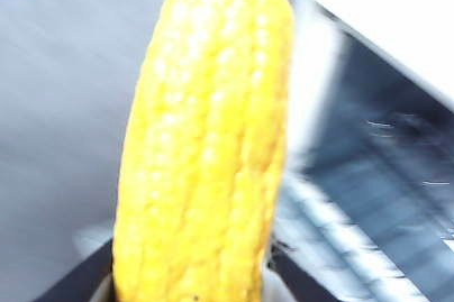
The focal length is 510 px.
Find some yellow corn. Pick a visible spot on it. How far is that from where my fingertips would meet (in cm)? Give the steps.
Where the fingertips would meet: at (188, 251), depth ≈ 13.4 cm
Yellow corn: at (203, 179), depth ≈ 9.9 cm
Forward = object depth − fingertip depth = 9.9 − 13.4 = -3.5 cm
Right of the fingertips ≈ 0.3 cm
Down from the fingertips ≈ -2.1 cm
Straight-line distance = √(forward² + right² + down²) = √((-3.5)² + 0.3² + (-2.1)²) = 4.1 cm
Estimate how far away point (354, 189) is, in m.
0.415
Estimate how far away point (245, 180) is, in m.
0.101
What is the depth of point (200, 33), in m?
0.100
